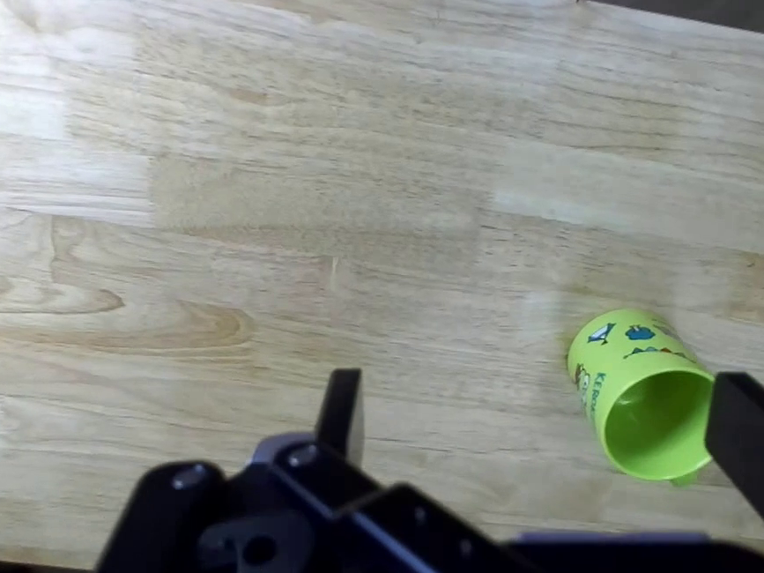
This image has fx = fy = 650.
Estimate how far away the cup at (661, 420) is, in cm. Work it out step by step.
Actual size ≈ 12.7 cm
Edges: (608, 312), (691, 479)
Apparent size = √((691 - 608)² + (479 - 312)²) = 186 px
Depth = focal length · actual size / apparent size = 650 · 12.7 / 186 = 44.4 cm
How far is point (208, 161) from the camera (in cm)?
43.2
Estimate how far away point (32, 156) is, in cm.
42.7
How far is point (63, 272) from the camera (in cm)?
46.0
